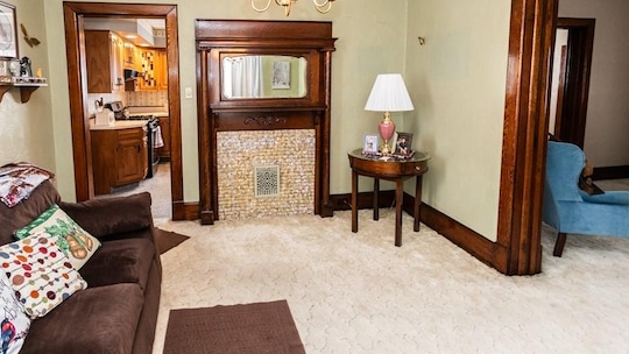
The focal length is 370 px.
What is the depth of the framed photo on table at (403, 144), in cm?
332.2
